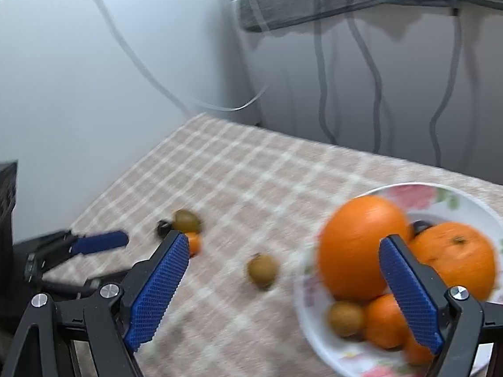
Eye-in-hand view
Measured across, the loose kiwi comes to 29 mm.
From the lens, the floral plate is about 190 mm away.
